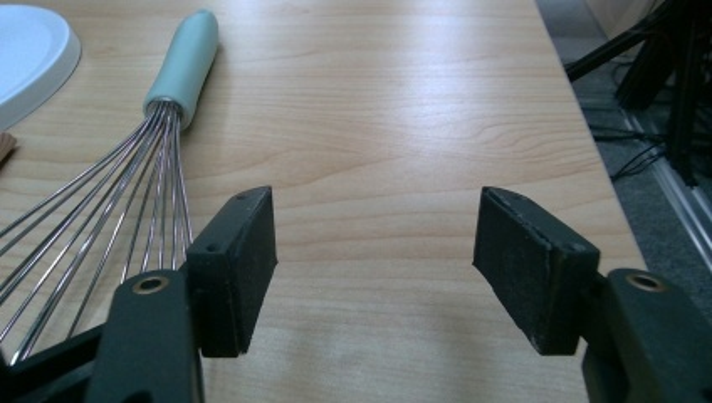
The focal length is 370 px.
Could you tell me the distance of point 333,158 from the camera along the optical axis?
0.17 meters

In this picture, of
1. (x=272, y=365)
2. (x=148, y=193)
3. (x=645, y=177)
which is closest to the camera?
(x=272, y=365)

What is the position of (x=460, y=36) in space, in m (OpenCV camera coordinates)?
(0.070, -0.110, 0.241)

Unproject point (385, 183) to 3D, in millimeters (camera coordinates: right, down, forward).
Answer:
(13, -8, 160)

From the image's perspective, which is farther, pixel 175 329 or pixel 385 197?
pixel 385 197

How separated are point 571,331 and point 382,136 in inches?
4.94

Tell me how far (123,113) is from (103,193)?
63 millimetres

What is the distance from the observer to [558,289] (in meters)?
0.07

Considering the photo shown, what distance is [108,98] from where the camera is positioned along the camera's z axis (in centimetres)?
21.6

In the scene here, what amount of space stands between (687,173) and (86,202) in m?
1.34

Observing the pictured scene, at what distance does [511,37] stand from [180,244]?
231 millimetres

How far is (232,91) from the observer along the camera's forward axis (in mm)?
213

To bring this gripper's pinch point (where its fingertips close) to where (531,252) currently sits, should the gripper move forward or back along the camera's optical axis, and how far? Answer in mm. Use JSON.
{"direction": "back", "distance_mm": 36}

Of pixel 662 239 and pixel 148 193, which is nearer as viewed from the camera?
pixel 148 193

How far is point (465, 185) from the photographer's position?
157 millimetres

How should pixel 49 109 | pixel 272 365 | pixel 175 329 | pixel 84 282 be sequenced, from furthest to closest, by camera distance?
pixel 49 109
pixel 84 282
pixel 272 365
pixel 175 329

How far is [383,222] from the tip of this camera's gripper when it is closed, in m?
0.03

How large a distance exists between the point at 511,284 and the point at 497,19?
0.23 meters

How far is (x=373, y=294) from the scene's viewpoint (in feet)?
0.42

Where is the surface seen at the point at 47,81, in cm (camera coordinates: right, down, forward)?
(-18.5, -7.2, 21.8)

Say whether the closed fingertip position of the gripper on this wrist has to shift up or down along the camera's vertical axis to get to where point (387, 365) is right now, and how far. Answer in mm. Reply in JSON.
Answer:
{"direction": "down", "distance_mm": 44}

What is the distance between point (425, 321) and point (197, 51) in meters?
0.19

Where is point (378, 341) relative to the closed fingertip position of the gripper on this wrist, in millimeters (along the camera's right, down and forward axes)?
(-1, 38, 4)

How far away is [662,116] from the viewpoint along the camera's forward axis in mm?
1192

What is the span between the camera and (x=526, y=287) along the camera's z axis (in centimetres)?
7.9

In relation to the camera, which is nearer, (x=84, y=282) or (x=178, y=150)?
(x=84, y=282)

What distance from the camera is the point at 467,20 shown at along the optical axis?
255mm
